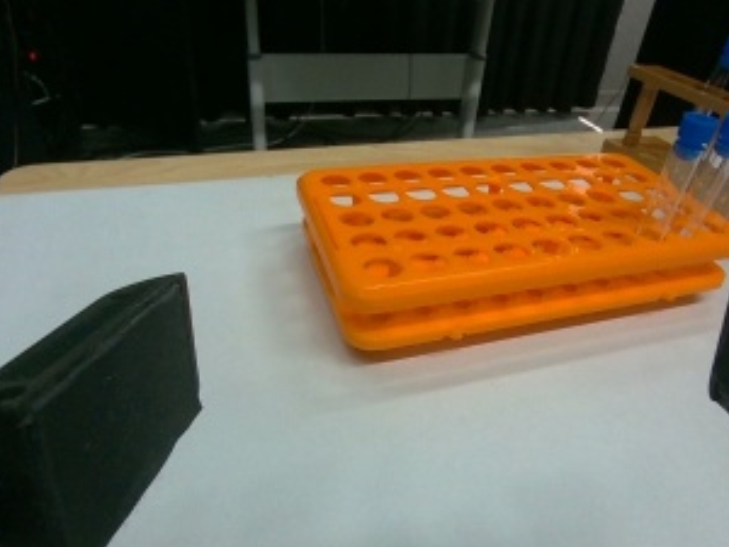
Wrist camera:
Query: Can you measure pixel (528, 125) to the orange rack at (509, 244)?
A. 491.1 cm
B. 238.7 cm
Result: B
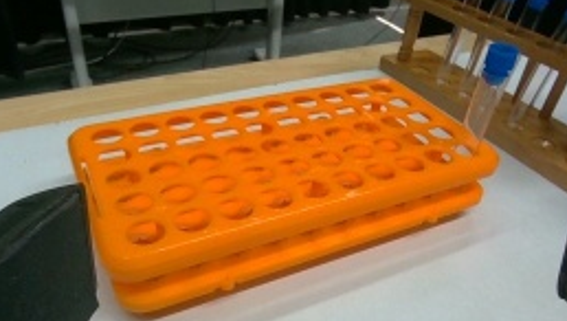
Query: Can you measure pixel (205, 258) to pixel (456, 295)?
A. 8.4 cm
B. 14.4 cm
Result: B
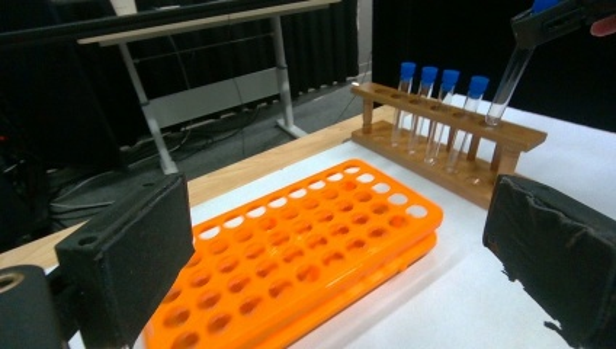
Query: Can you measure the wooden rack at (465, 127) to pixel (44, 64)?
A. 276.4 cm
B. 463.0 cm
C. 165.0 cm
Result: C
